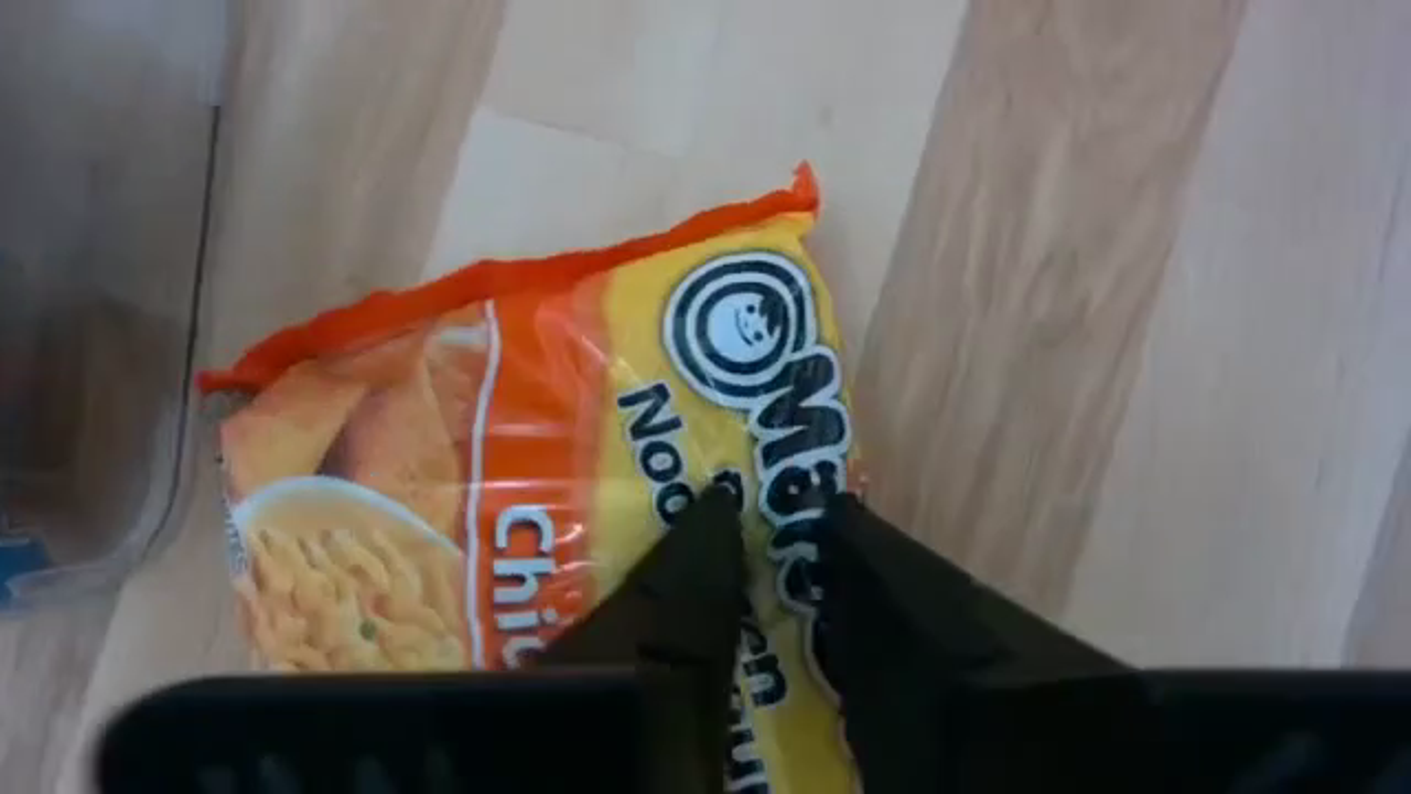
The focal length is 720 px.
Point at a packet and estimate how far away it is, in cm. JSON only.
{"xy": [488, 426], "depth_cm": 9.4}
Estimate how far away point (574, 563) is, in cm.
9.5
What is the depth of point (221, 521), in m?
0.13
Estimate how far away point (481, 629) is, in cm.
9.4
